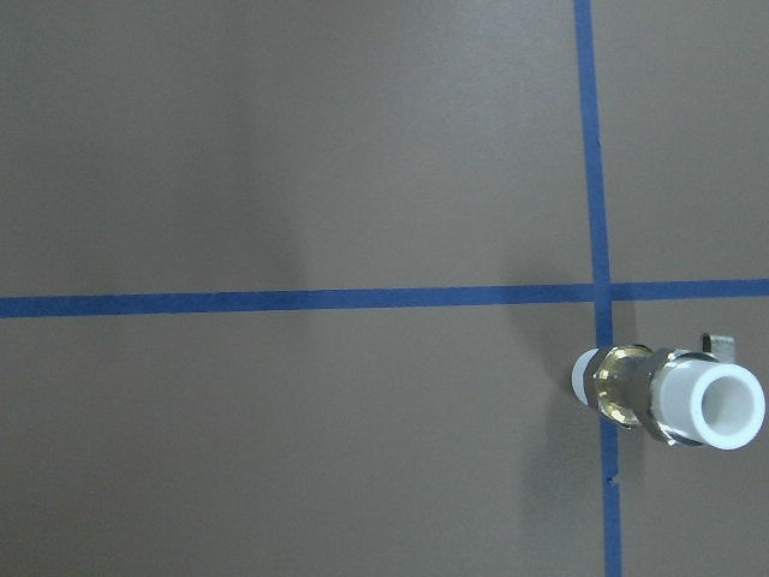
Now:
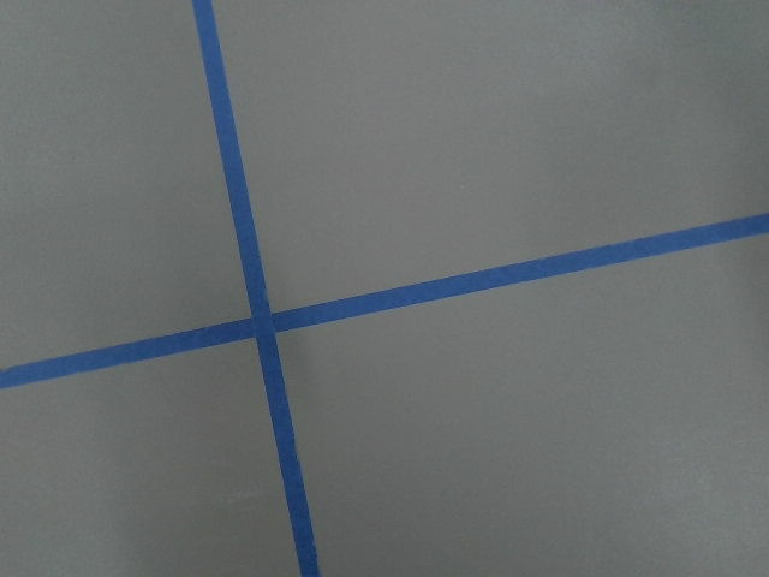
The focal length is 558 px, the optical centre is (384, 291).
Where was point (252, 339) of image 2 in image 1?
out of view
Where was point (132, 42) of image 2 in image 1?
out of view
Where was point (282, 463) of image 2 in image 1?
out of view
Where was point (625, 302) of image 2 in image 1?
[231, 344]
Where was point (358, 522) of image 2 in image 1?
out of view
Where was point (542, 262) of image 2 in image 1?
[154, 291]
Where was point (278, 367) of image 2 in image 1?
out of view
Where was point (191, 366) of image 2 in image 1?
out of view
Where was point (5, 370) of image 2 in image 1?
out of view
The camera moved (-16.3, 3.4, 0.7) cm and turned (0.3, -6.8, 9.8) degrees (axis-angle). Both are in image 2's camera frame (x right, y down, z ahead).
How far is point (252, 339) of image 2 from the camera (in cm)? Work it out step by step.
In image 1: out of view, so can't triangulate
Depth ≈ 28.7 cm
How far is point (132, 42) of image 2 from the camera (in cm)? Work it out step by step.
In image 1: out of view, so can't triangulate
Depth ≈ 29.5 cm
